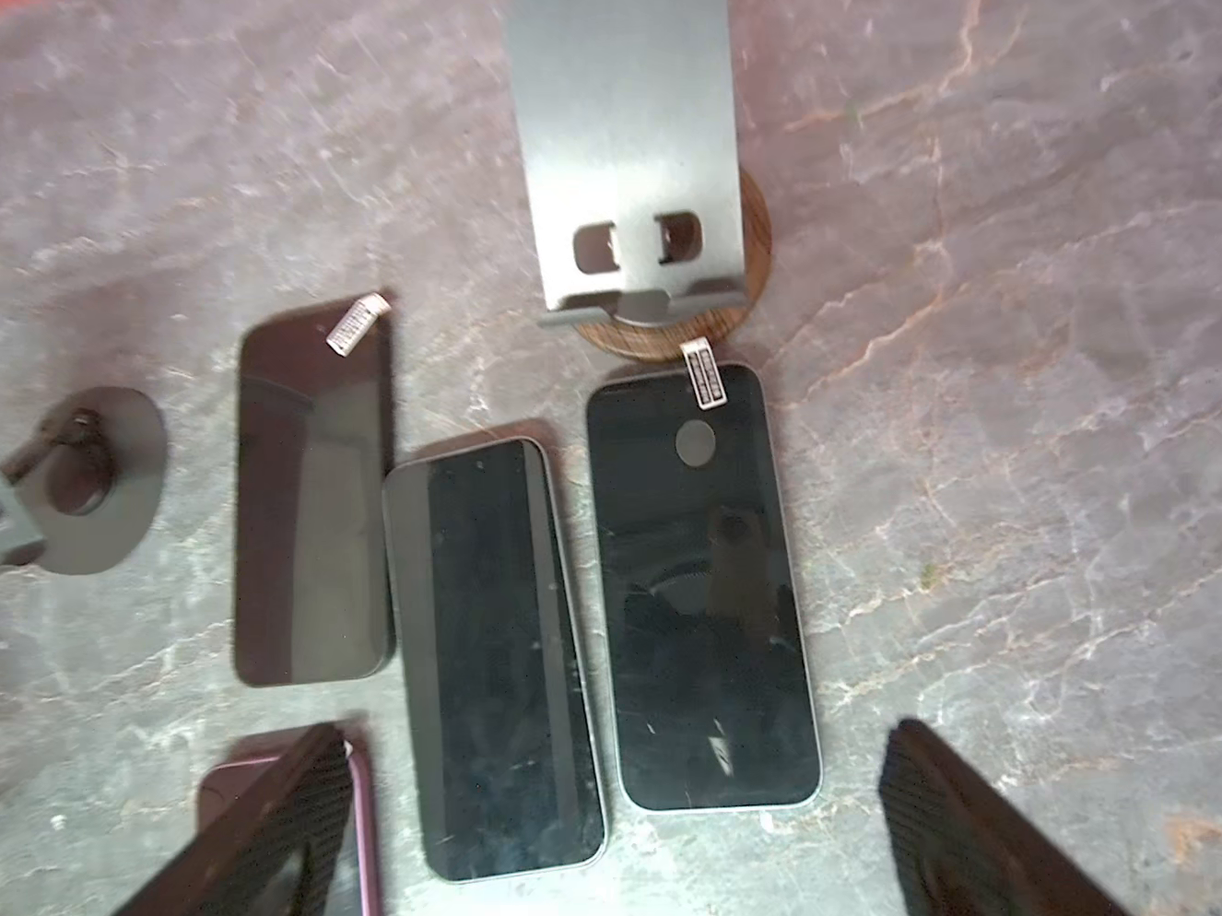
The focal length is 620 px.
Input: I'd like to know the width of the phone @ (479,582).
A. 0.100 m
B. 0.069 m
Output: B
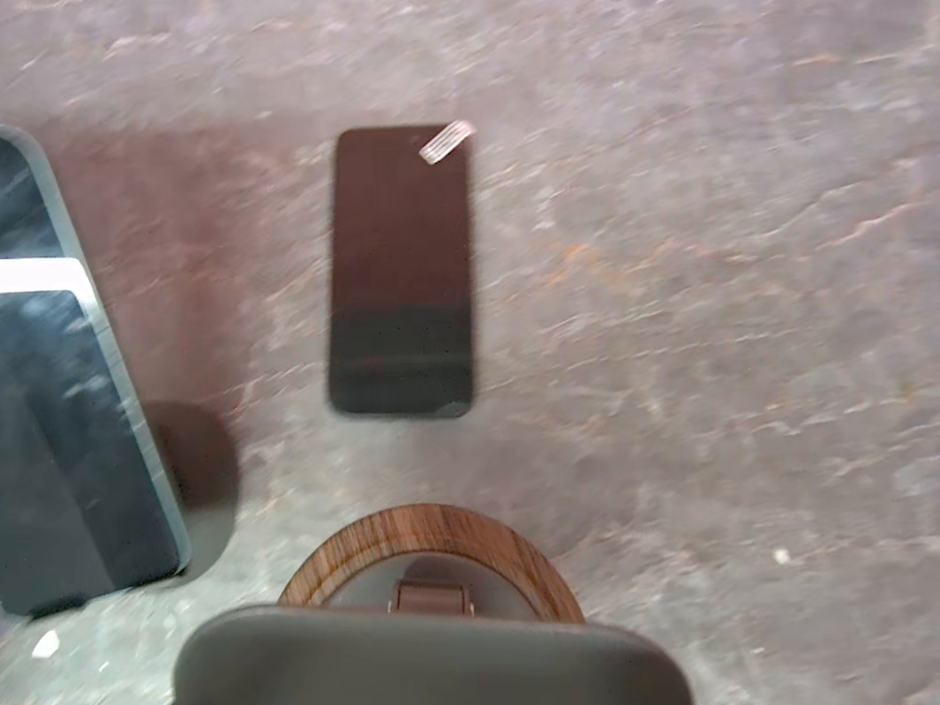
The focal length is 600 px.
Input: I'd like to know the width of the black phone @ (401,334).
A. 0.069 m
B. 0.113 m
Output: A
